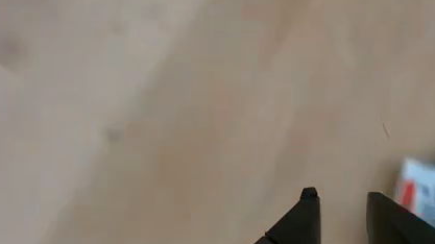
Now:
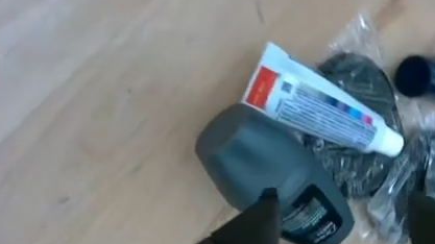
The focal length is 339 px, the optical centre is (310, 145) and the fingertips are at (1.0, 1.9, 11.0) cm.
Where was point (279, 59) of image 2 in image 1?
[416, 171]
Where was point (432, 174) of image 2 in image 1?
out of view
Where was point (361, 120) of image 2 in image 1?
out of view
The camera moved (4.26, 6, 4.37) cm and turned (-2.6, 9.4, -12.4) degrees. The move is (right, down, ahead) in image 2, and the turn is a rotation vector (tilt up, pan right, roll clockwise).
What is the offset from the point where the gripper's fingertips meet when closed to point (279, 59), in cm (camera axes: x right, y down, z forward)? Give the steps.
In image 1: (416, 171)
Lens distortion: small
Corrected for the turn = (416, 171) rotated by (2.6, -9.4, 12.4) degrees = (352, 170)
Parallax in y = 170 − 59 = 111 px
Pixels from centre = 170 − 145 = 25 px
Depth = (focal length × move down − pixels from centre × move ahead) ÷ parallax = (339 × 6 − 25 × 4.37) ÷ 111 = (2034 − 109.25) ÷ 111 = 1924.75 ÷ 111 = 17.3 cm
Right of the camera = (x − centre x) × depth ÷ focal length = (279 − 310) × 17.3 ÷ 339 = -1.6 cm
Down from the camera = (y − centre y) × depth ÷ focal length = (59 − 145) × 17.3 ÷ 339 = -4.4 cm
Offset = (right, down, depth) − fingertips = (-1.6, -4.4, 17.3) − (1.0, 1.9, 11.0) = (-2.6, -6.3, 6.3) cm
Would closing now pinch that exact spot? no
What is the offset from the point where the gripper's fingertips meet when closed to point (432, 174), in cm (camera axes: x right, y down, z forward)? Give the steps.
In image 1: out of view, so can't triangulate
Depth ≈ 24.4 cm
Right of the camera = (x − centre x) × depth ÷ focal length = (432 − 310) × 24.4 ÷ 339 = 8.8 cm
Down from the camera = (y − centre y) × depth ÷ focal length = (174 − 145) × 24.4 ÷ 339 = 2.1 cm
Offset = (right, down, depth) − fingertips = (8.8, 2.1, 24.4) − (1.0, 1.9, 11.0) = (7.8, 0.2, 13.4) cm
Would closing now pinch that exact spot? no
